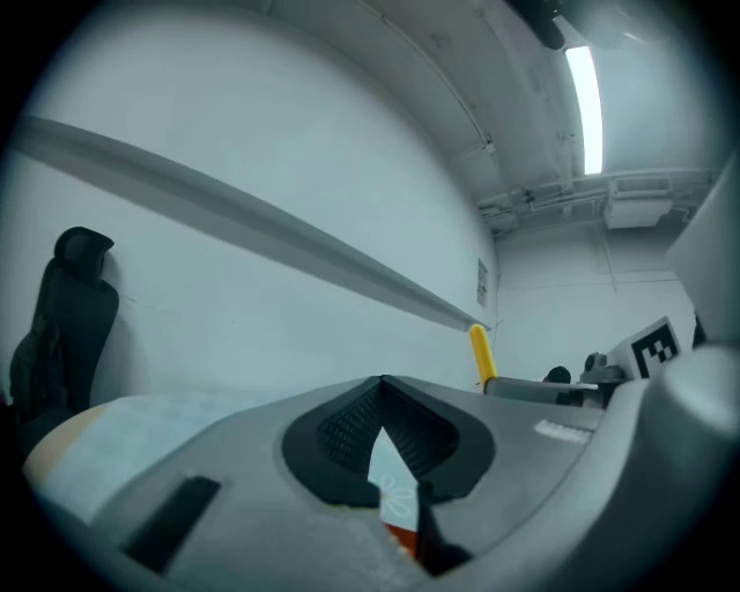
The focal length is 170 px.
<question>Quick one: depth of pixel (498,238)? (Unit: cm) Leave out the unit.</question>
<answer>255.2</answer>
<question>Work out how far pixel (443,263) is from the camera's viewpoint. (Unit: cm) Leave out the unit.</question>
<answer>134.2</answer>
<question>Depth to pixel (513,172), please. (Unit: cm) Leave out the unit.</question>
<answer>154.7</answer>
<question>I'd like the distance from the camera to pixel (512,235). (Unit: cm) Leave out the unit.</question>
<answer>239.5</answer>
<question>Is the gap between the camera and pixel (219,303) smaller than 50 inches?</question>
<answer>Yes.</answer>
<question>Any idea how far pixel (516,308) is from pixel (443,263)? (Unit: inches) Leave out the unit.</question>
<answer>70.8</answer>
